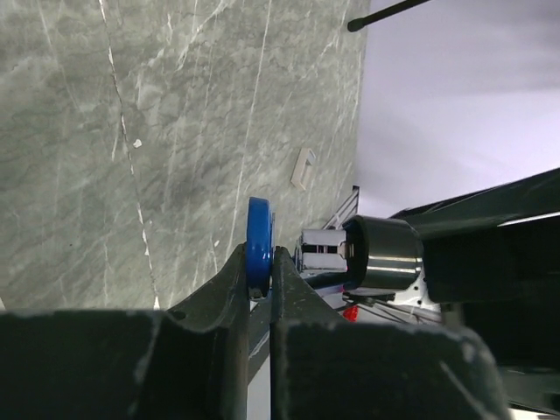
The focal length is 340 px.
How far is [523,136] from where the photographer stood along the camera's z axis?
2.154 feet

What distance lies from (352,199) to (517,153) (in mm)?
347

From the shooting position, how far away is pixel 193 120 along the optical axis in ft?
0.934

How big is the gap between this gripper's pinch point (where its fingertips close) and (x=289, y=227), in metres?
0.367

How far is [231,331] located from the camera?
0.061 metres

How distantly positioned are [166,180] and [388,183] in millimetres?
649

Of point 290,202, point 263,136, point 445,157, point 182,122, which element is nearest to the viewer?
point 182,122

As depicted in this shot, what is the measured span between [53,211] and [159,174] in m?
0.082

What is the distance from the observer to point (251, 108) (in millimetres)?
358

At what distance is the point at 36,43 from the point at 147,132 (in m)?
0.084

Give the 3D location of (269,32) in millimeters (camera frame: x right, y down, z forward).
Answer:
(-9, -189, 359)

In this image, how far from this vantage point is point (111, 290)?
245mm

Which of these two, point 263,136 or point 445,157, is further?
point 445,157

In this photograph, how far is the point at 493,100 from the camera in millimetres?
654

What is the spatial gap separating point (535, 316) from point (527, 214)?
5.3cm

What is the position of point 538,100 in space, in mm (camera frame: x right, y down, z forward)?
(479, -206, 624)

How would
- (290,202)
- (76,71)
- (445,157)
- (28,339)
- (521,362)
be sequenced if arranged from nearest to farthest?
(28,339), (521,362), (76,71), (290,202), (445,157)

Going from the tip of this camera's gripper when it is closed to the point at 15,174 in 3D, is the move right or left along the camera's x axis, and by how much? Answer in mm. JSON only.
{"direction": "left", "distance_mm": 130}

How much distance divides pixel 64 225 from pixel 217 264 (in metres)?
0.177

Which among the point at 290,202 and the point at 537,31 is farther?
the point at 537,31

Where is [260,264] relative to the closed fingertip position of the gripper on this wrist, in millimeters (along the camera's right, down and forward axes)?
(0, -1, -38)

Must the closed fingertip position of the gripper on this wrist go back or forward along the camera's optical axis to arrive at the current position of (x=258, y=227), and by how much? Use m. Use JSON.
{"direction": "back", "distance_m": 0.035}

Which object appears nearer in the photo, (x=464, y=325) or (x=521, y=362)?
(x=521, y=362)

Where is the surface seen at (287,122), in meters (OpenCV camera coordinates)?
(0.011, -0.114, 0.439)

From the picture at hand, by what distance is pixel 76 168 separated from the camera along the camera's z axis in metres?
0.203

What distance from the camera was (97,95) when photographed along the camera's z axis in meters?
0.205

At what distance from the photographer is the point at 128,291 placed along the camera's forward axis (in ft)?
0.847
